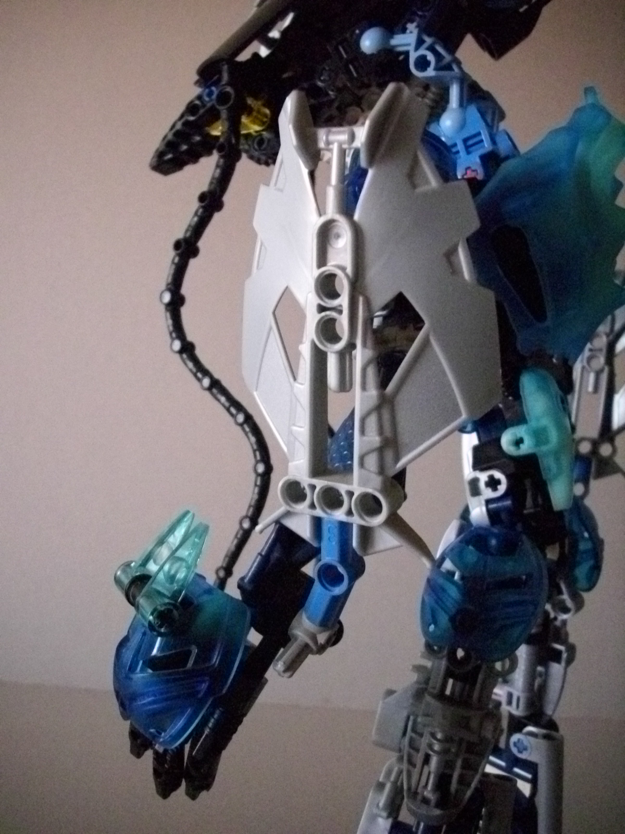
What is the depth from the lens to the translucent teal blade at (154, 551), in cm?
16.7
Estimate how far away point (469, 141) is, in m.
0.212
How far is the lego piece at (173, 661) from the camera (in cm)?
16.4
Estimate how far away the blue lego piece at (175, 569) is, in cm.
15.4
